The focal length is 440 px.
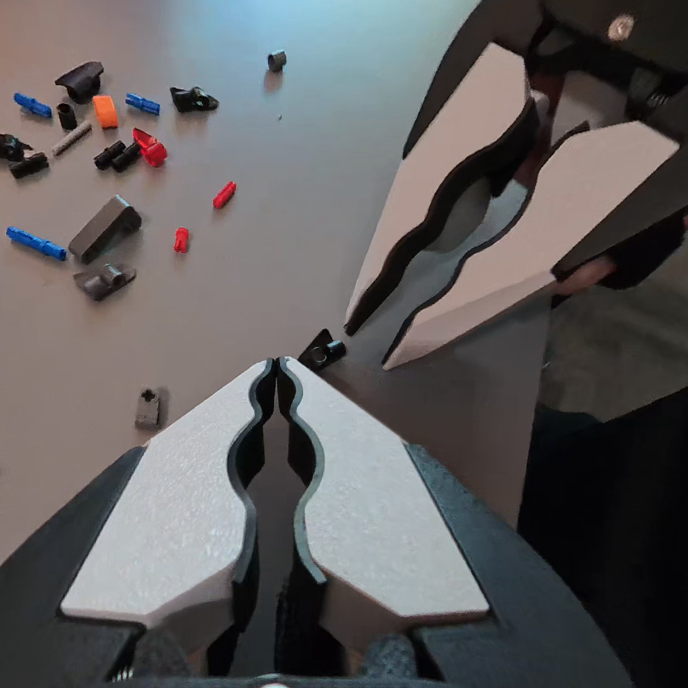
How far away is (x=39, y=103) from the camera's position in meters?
0.21

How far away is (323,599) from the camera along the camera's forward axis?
0.07m

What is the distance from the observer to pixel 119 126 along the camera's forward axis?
0.22 metres

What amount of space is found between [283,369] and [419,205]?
8.6 centimetres

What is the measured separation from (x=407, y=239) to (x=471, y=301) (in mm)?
34

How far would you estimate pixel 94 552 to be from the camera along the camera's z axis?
0.06 metres

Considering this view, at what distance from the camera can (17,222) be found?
0.18m

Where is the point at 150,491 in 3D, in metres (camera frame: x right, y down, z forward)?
(-0.037, 0.028, 0.076)

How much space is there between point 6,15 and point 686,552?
38.1 cm

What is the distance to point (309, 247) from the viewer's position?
21.5 centimetres

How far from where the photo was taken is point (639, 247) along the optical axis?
159 millimetres

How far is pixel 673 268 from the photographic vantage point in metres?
1.54

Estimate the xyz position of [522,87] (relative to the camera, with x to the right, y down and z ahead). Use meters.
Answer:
(0.053, -0.077, 0.161)

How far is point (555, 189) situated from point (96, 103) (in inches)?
7.77

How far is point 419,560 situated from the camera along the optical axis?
69mm

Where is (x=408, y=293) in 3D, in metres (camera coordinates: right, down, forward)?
(0.028, -0.021, 0.219)
